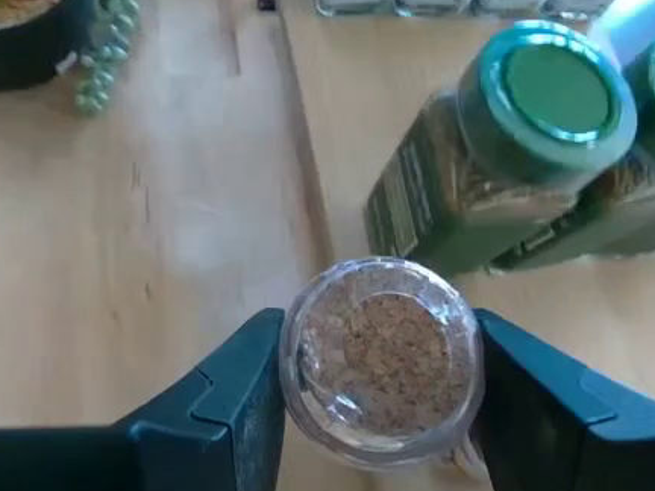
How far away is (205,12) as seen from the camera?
0.29 meters

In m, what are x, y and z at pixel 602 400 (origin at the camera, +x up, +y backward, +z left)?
(-0.020, -0.064, -0.036)

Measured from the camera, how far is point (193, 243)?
244 millimetres

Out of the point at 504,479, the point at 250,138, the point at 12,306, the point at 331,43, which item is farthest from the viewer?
the point at 250,138

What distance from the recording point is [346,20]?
25.5 cm

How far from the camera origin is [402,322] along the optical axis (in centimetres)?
8.7

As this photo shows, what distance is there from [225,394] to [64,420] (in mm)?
180

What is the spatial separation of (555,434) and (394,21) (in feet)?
0.80

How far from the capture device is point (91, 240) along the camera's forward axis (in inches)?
9.26

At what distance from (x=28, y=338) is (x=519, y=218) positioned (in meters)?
0.21

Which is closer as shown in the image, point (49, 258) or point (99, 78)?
point (49, 258)

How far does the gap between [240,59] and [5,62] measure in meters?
0.12

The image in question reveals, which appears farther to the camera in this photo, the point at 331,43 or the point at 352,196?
the point at 331,43

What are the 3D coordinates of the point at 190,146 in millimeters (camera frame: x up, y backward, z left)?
(53, -262, 73)

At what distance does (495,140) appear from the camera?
118mm

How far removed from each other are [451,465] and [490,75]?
145 millimetres

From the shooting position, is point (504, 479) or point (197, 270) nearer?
point (504, 479)

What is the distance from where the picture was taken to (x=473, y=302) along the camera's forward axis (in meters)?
0.21

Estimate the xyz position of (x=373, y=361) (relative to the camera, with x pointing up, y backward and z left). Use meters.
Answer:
(-0.020, -0.085, -0.008)

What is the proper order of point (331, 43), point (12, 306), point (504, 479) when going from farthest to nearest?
point (331, 43) > point (12, 306) > point (504, 479)

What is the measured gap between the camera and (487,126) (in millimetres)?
118

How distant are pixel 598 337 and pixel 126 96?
26.5 centimetres

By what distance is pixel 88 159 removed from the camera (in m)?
0.25
